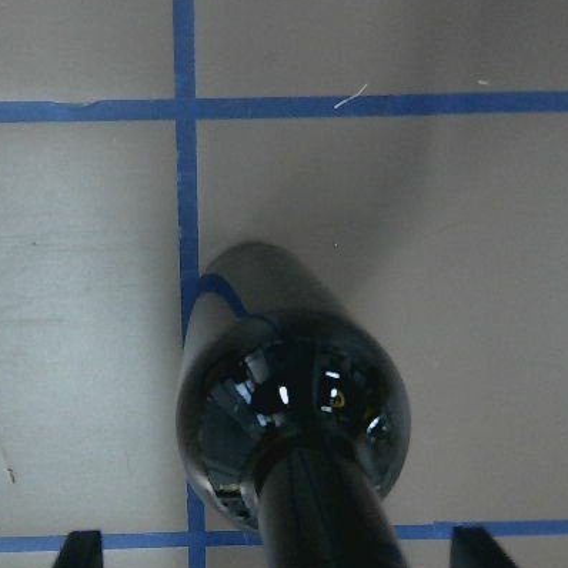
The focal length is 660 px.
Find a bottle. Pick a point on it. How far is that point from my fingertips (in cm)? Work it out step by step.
Where the fingertips would meet: pixel (273, 551), depth ≈ 16.0 cm
Bottle: pixel (293, 406), depth ≈ 17.9 cm
Ahead = object depth - fingertip depth = 17.9 - 16.0 = 1.9 cm
Right of the fingertips ≈ 0.7 cm
Down from the fingertips ≈ -3.3 cm
Straight-line distance = sqrt(ahead^2 + right^2 + down^2) = sqrt(1.9^2 + 0.7^2 + (-3.3)^2) = 3.9 cm
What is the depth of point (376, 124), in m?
0.323
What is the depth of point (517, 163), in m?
0.329
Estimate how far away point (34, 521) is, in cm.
37.6
